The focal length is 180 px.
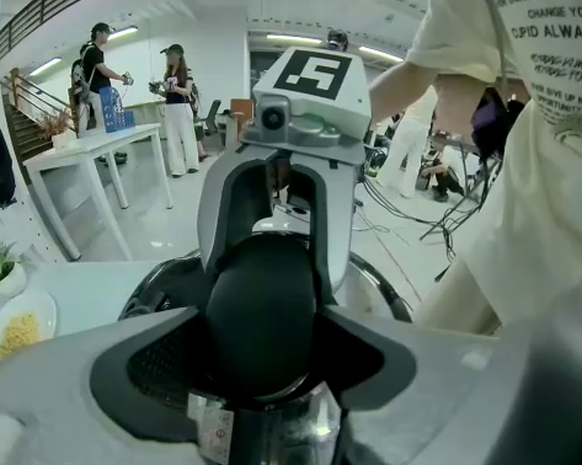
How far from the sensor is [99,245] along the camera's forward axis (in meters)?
0.976

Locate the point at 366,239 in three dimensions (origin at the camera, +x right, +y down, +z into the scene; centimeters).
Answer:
(62.1, 6.0, 152.6)

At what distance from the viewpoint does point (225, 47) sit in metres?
2.470

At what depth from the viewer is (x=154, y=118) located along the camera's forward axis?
2.605 m

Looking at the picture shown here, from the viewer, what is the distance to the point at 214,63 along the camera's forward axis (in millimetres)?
2606

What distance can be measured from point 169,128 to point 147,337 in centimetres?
253.8

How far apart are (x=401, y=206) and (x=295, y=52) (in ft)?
7.922

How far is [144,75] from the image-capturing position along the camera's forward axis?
2.260m

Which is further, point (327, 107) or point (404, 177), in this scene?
point (404, 177)

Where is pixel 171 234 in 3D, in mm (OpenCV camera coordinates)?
(-903, 27, 1238)

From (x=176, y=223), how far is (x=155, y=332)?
155.2 cm

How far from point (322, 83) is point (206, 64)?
4.337m

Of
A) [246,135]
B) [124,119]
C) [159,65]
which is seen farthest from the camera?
[159,65]

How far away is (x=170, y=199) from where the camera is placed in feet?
4.743

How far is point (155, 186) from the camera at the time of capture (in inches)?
68.36

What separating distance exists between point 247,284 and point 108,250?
1.581 m

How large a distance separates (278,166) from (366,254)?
1.374 meters

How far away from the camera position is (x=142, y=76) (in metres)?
2.251

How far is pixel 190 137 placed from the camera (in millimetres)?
1908

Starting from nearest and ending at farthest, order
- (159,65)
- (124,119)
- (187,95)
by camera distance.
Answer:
(124,119), (187,95), (159,65)

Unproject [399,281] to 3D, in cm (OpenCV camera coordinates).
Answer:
(73.8, 33.3, 120.4)

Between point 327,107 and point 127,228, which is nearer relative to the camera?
point 327,107

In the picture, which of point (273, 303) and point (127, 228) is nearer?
point (273, 303)
